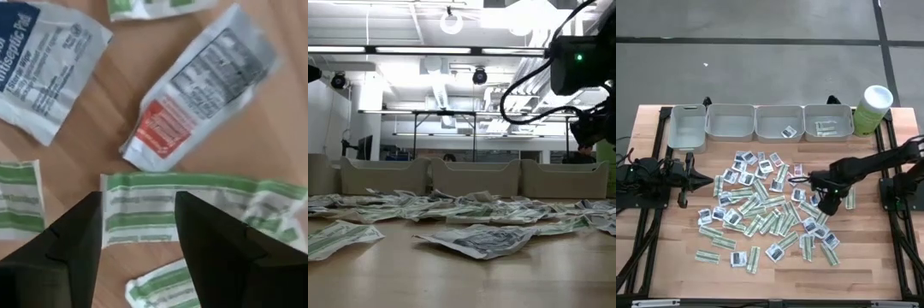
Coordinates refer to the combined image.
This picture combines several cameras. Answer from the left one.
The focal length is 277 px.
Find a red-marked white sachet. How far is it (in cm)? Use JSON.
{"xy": [201, 85], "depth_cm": 9.9}
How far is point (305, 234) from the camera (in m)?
0.128
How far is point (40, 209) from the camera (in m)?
0.121
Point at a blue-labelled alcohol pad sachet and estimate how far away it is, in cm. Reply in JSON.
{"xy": [16, 59], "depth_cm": 9.4}
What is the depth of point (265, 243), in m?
0.064
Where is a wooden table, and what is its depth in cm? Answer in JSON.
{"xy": [85, 128], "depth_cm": 10.7}
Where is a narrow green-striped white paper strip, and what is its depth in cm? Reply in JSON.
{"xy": [222, 198], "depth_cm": 11.9}
